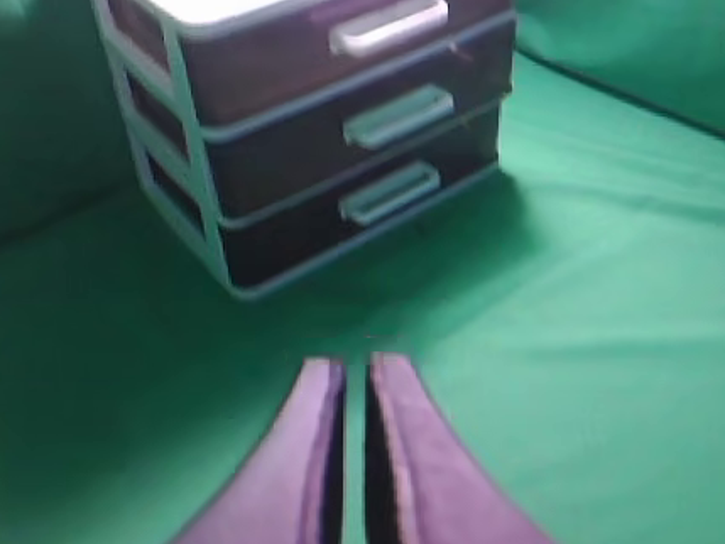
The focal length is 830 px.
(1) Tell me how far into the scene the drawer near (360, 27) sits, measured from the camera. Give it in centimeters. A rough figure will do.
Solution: Estimated at 65cm.
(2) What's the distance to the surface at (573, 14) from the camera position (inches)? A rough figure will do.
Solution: Looks like 39in.
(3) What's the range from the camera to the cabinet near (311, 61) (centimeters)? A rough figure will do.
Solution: Somewhere near 66cm.
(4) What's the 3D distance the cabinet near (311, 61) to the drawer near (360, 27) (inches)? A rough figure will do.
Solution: Best guess: 2in.
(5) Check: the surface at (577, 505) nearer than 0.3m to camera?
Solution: no
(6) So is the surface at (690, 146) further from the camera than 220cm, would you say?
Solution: no
